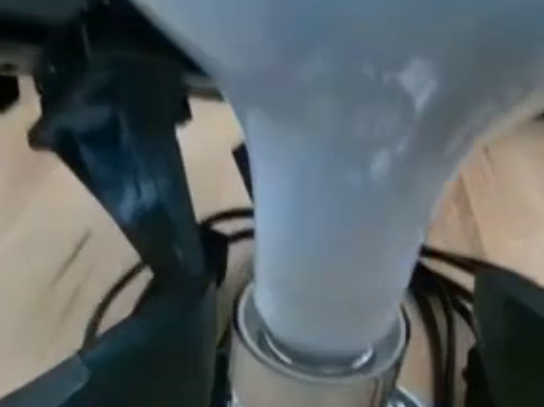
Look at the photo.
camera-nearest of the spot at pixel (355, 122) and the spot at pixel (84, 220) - The spot at pixel (355, 122).
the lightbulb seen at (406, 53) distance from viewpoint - 0.059 meters.
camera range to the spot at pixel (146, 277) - 0.256 meters.
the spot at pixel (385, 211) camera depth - 0.078 meters.
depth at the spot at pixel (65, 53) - 0.184 meters.
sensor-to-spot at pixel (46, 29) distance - 0.172 meters.
